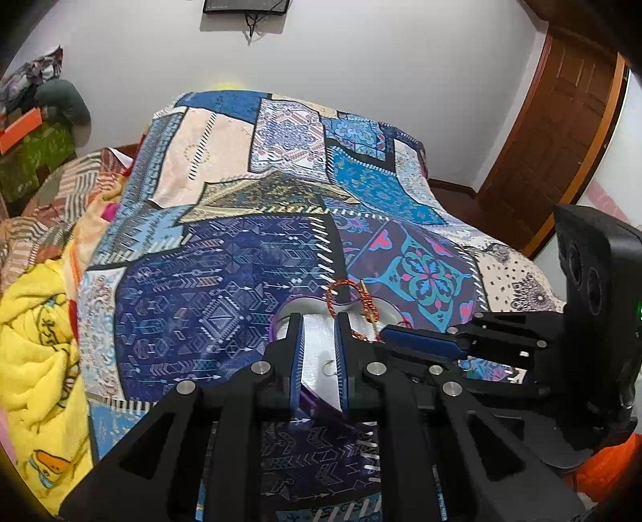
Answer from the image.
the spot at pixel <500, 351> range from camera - 4.4 inches
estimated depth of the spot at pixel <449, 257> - 11.1 inches
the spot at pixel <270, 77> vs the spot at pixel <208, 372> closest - the spot at pixel <208, 372>
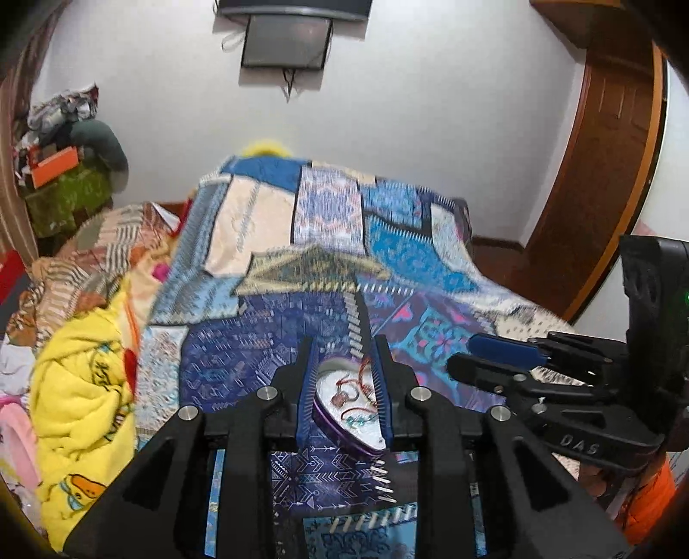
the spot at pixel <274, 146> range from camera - 48.5 inches
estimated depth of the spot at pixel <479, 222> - 70.9 inches
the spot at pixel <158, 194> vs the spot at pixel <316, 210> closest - the spot at pixel <316, 210>
